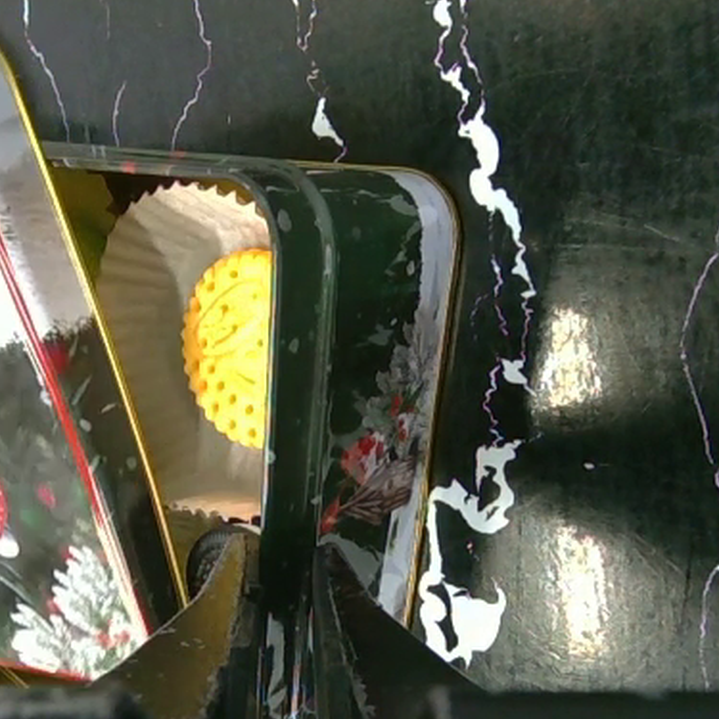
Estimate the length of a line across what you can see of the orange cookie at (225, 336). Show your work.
True size: about 4.1 cm
Edges: (221, 430), (230, 256)
Size in the image = sqrt((230 - 221)^2 + (430 - 256)^2) = 174 px
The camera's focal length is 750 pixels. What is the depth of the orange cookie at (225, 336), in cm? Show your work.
Distance from the camera = focal length * true size / size in the image = 750 * 4.1 / 174 = 17.7 cm
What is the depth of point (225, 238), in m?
0.174
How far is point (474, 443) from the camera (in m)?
0.163
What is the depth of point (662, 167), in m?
0.126
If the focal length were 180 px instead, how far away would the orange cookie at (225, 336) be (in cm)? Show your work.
Distance from the camera = focal length * true size / size in the image = 180 * 4.1 / 174 = 4.2 cm
